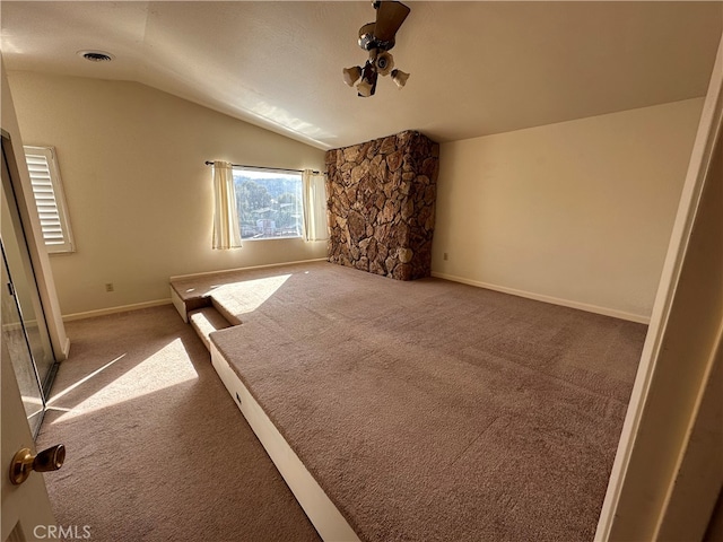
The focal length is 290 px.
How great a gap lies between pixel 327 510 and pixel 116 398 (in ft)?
5.97

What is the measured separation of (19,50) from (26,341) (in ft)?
8.47

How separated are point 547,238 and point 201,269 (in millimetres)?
4624

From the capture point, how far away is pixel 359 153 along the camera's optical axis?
15.0 feet

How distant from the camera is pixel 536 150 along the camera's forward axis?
3291 mm

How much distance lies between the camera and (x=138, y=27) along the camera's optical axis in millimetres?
2336

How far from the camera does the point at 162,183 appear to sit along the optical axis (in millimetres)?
3707

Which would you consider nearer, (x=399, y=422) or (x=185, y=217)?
(x=399, y=422)

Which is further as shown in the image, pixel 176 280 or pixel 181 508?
pixel 176 280

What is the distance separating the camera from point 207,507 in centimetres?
131

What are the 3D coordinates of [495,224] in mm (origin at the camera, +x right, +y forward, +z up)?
(1761, 3752, 617)

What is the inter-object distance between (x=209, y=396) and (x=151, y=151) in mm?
3255

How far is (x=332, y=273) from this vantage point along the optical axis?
4.55 metres

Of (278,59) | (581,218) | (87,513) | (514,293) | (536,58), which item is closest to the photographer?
(87,513)

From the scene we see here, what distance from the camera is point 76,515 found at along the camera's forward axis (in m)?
1.27

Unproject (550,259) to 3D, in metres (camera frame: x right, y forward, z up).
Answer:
(2.21, 3.33, 0.14)

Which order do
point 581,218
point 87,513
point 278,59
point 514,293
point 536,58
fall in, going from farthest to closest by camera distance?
point 514,293 → point 581,218 → point 278,59 → point 536,58 → point 87,513

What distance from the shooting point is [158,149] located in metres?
3.63

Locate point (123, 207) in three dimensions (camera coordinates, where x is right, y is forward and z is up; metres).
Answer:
(-2.91, 3.49, 0.78)

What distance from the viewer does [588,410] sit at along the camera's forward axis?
1582mm

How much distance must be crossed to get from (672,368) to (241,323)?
2.76 meters

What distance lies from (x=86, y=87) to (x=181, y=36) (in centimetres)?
163

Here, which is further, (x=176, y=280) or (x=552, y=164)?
(x=176, y=280)
